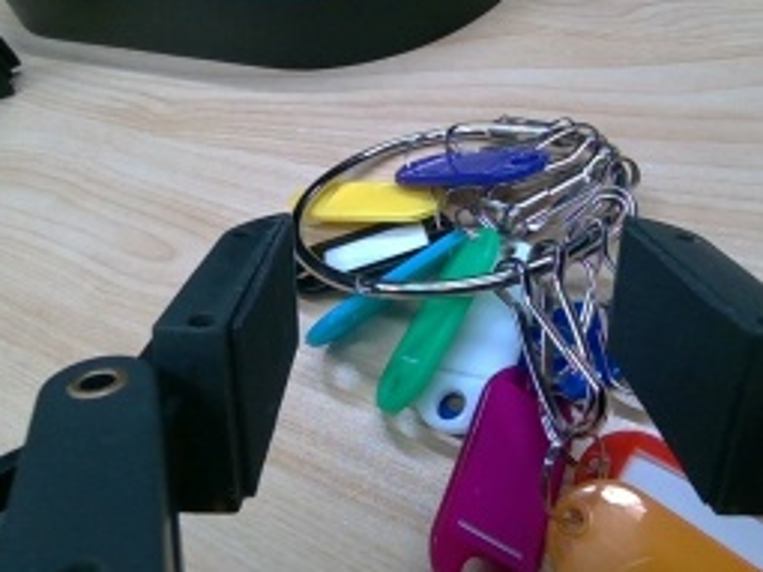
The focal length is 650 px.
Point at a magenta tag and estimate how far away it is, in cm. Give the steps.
Position in the image: (489, 519)
Opposite edges: (448, 480), (538, 484)
Size in pixels = √((538 - 448)² + (484 - 480)²) = 90 px
Physical size ≈ 1.7 cm
Distance = focal length · physical size / size in pixels = 650 · 1.7 / 90 = 12.3 cm
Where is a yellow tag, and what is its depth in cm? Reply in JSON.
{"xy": [357, 202], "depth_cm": 18.7}
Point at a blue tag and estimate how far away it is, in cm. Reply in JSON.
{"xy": [480, 169], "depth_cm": 17.2}
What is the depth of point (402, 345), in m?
0.15
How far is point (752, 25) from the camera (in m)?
0.22
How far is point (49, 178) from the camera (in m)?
0.24
